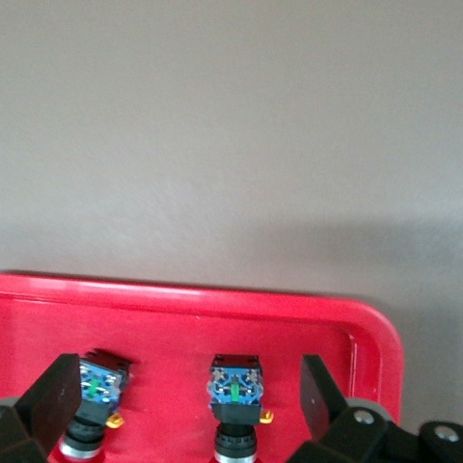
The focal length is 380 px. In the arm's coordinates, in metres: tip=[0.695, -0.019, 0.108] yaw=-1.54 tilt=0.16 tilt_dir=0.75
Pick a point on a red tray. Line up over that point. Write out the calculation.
Red tray: at (9, 318)
Spot straight below the gripper: (217, 325)
Gap right in the image ≈ -0.165 m
Gap up in the image ≈ 0.005 m
Image right, in the arm's axes = (cos(yaw), sin(yaw)) = (cos(-1.54), sin(-1.54)) = (0.031, -1.000)
Image up, in the arm's axes = (-sin(yaw), cos(yaw)) = (1.000, 0.031)
Move = gap right × image right + gap up × image up = -0.165 × (0.031, -1.000) + 0.005 × (1.000, 0.031) = (0.000, 0.165) m
New position = tip + move = (0.695, -0.019) + (0.000, 0.165) = (0.695, 0.146) m
Length of the move = √(0.000² + 0.165²) = 0.165 m
Lined up already (within 0.02 m)? 0.165 ≥ 0.02, so no
